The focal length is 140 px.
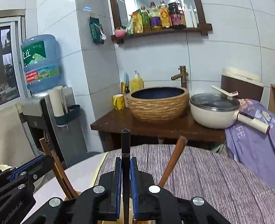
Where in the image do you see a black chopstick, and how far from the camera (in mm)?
[125,143], 115 mm

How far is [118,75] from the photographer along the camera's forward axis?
118.9 cm

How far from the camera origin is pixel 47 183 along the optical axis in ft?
1.292

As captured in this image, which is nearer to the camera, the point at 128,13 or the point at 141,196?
the point at 141,196

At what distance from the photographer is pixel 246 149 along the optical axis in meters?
0.501

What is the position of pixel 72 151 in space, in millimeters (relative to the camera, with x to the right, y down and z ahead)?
(-474, 287, 950)

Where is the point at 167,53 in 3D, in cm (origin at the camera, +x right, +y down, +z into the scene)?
(23.2, -43.3, 100.0)

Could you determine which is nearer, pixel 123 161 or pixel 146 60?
pixel 123 161

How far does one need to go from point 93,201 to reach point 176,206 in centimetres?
4.4

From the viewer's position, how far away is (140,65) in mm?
1111

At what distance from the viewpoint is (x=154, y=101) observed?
2.334 ft

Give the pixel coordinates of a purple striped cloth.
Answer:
(207, 179)

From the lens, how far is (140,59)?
3.592 feet

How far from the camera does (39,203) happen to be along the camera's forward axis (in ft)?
0.997

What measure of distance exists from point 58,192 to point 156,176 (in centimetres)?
32.7

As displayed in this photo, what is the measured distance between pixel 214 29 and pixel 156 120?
0.786 m

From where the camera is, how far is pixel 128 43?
1078 millimetres

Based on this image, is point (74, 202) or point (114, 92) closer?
point (74, 202)

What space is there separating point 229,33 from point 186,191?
3.389ft
